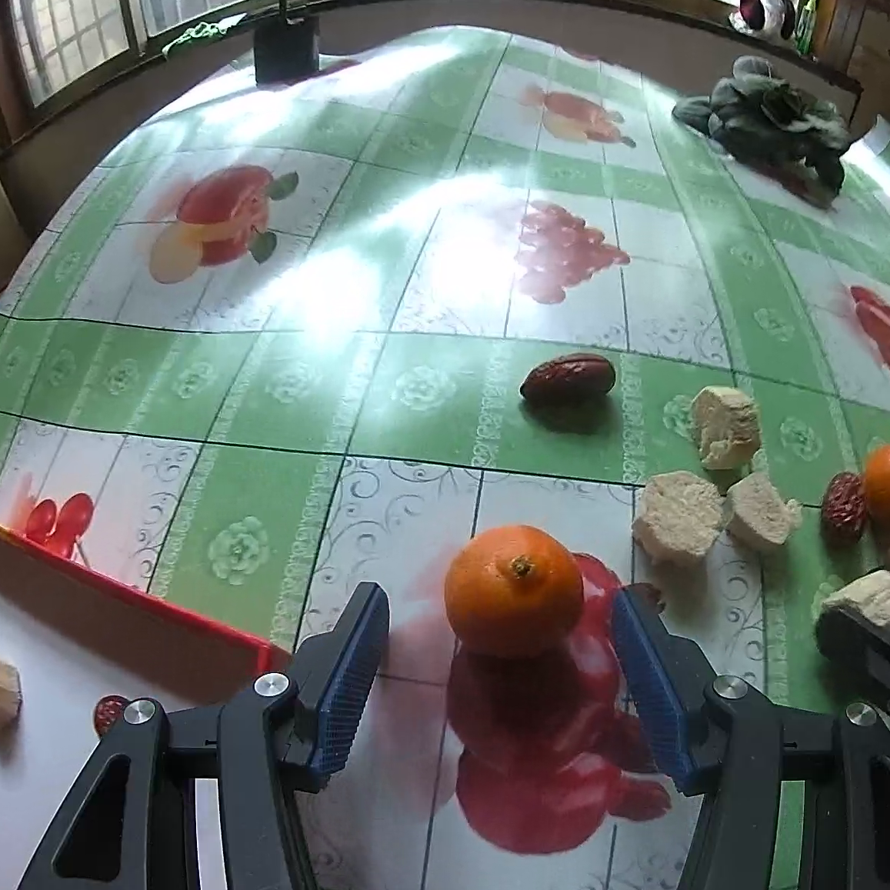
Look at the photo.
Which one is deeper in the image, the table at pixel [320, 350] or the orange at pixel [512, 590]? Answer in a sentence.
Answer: It's the table.
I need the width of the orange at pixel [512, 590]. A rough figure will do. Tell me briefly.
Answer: Close to 3 cm.
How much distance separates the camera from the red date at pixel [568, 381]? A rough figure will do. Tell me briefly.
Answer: Roughly 15 cm from the viewpoint.
